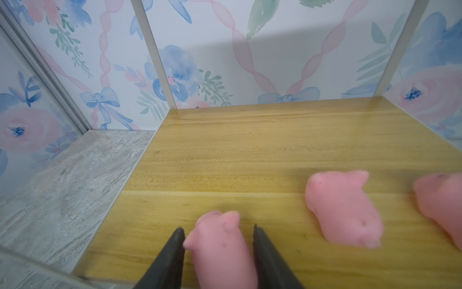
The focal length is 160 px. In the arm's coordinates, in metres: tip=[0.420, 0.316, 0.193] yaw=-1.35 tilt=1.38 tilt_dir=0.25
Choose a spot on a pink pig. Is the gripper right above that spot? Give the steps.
Pink pig: at (219, 250)
Going straight down, the gripper lands at: (216, 236)
Error right in the image ≈ 0.003 m
Error up in the image ≈ -0.011 m
Image right, in the arm's axes = (cos(yaw), sin(yaw)) = (cos(-1.35), sin(-1.35)) = (0.219, -0.976)
Image up, in the arm's axes = (-sin(yaw), cos(yaw)) = (0.976, 0.219)
Move = error right × image right + error up × image up = 0.003 × (0.219, -0.976) + (-0.011) × (0.976, 0.219) = (-0.010, -0.005) m
Target = tip + move = (0.420, 0.316) + (-0.010, -0.005) = (0.410, 0.311) m
Length of the move = √((-0.010)² + (-0.005)²) = 0.011 m
Lined up (within 0.02 m)? 0.011 < 0.02, so yes
